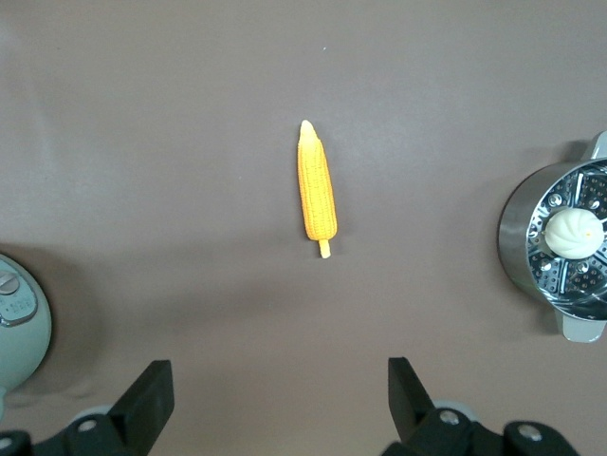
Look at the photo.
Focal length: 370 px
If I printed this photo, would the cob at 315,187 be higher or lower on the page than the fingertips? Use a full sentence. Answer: In the photo, the cob at 315,187 appears higher than the fingertips.
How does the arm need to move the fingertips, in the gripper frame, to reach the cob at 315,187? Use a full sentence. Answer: The hand-frame displacement from the fingertips to the cob at 315,187 is 2.8 centimetres right, 7.7 centimetres up and 39.3 centimetres forward.
